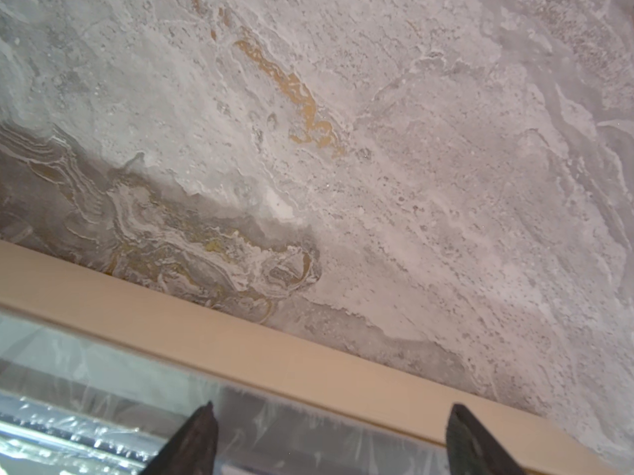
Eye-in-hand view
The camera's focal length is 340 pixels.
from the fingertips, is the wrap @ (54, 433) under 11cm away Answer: yes
